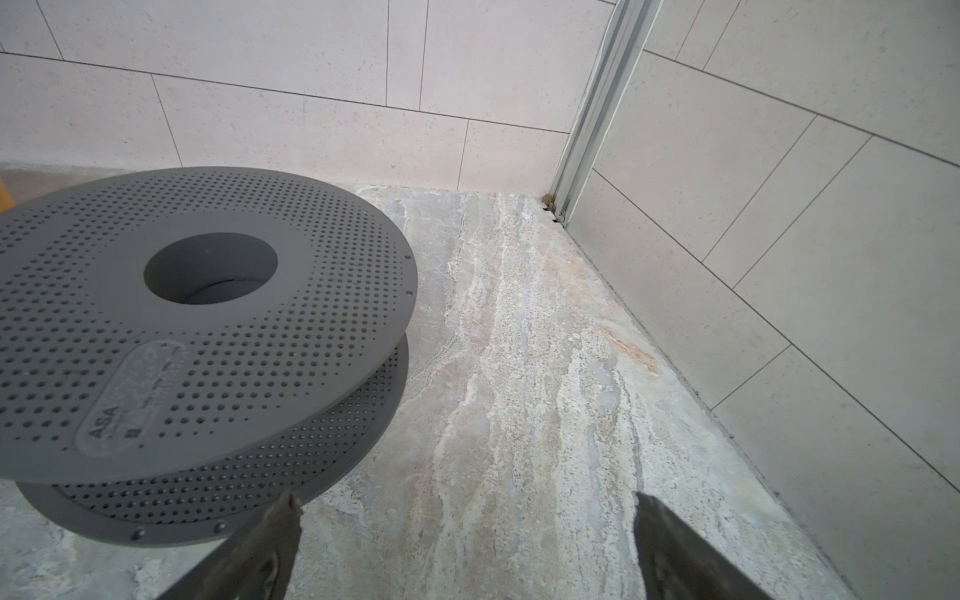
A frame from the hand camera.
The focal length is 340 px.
Prompt: How far left/right must the TCP travel to sit in line with the grey spool located at (228, 340) (cm)? Roughly is fine. Say it as you would aloud.
Response: Nine centimetres to the left.

Prompt: What's the image-vertical offset of the grey spool located at (228, 340) from the gripper's line in the wrist camera (cm)? Roughly is fine. Say it as you would aloud.
Response: Two centimetres up.

